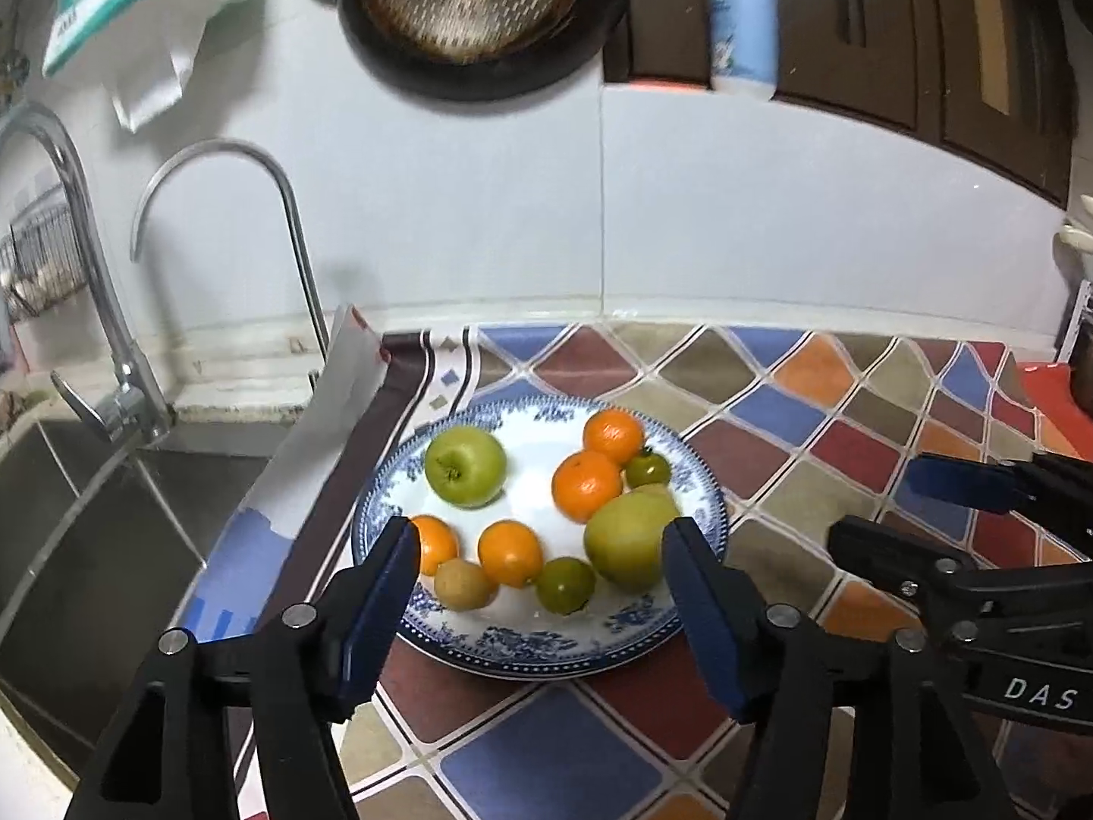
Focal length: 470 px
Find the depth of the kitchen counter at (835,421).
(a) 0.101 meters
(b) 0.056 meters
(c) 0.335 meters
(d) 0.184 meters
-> c
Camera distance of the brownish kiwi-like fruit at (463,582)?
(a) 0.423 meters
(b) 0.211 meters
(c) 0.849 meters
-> b
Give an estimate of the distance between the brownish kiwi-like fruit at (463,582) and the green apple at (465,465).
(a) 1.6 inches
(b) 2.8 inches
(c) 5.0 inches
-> b
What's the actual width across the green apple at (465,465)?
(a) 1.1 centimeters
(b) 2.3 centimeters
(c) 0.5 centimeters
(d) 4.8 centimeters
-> d
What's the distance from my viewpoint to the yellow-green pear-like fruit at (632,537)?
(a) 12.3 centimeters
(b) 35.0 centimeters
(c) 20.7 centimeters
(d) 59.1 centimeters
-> c
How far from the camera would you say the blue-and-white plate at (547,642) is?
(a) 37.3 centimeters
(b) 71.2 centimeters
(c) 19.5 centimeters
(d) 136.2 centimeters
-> c
